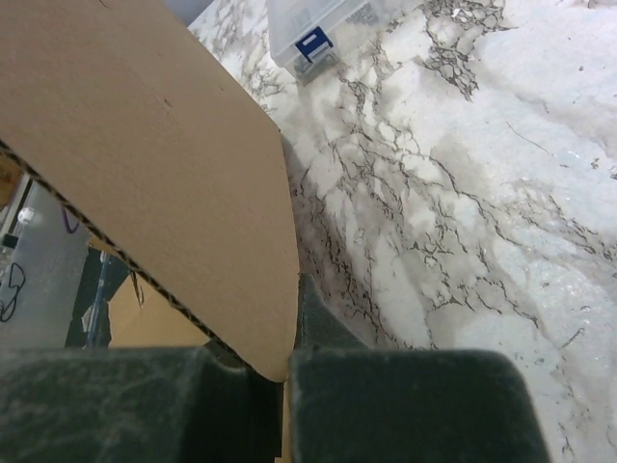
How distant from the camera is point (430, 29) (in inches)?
11.83

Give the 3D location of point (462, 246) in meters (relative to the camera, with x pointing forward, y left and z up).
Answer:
(0.214, -0.085, -0.007)

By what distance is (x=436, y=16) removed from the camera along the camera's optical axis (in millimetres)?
303

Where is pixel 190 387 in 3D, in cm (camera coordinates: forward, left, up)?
(4.3, 1.4, -1.7)

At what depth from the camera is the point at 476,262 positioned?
0.672 ft

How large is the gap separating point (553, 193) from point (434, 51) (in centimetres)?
15.5

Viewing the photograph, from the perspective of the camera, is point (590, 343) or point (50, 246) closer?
point (590, 343)

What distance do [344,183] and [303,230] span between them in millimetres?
48

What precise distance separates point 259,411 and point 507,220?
178mm

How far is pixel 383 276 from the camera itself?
9.35 inches

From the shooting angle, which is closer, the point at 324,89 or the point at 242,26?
the point at 324,89

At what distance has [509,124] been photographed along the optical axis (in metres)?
0.225

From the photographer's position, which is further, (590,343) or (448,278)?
(448,278)

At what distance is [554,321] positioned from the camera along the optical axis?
0.172m

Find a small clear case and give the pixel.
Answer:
(313, 33)

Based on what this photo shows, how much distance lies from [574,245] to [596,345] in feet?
0.155

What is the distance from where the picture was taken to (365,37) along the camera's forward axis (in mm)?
350

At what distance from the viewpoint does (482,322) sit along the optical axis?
0.191 m
